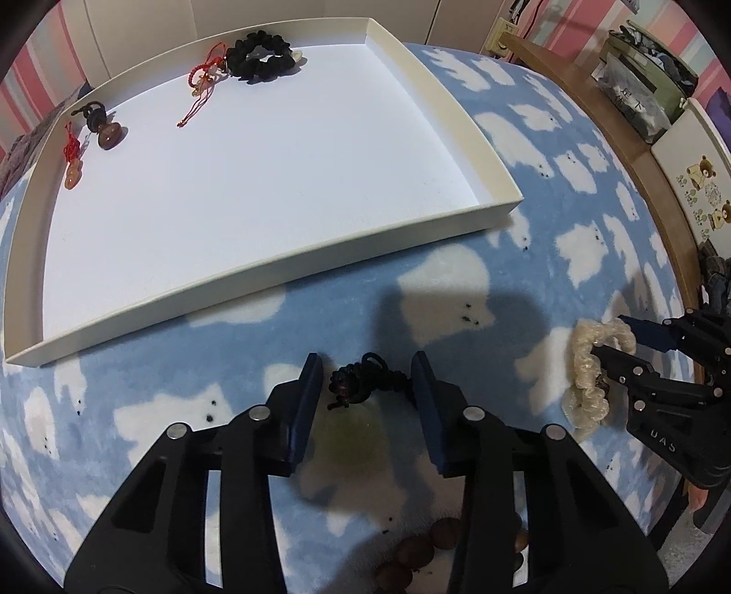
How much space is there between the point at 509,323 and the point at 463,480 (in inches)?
3.60

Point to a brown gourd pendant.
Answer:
(108,131)

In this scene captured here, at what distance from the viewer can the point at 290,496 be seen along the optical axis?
103 mm

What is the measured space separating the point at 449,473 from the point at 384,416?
62mm

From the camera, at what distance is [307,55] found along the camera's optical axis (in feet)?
0.612

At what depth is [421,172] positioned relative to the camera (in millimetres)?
164

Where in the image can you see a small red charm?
(71, 164)

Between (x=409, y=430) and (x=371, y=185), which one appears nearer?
(x=409, y=430)

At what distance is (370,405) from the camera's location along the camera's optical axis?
0.401ft

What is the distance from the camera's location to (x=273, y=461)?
62 millimetres

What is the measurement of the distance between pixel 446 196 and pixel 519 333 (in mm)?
93

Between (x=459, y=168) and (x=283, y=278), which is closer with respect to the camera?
(x=283, y=278)

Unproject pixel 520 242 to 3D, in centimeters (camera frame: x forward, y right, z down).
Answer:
(16.2, 10.1, -3.2)

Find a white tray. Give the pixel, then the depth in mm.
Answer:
(347, 250), 115 mm

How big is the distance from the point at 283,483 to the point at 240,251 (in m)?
0.115

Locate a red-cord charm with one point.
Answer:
[200, 86]

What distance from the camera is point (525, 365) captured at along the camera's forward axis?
0.140 metres

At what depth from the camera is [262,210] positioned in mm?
140

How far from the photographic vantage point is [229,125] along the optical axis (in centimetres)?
15.2

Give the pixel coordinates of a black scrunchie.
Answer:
(258, 55)

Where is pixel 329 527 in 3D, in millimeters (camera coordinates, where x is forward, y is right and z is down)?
(101, -17, 114)

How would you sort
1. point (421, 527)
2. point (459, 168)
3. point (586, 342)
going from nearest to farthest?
point (421, 527) < point (586, 342) < point (459, 168)

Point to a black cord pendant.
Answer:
(362,384)
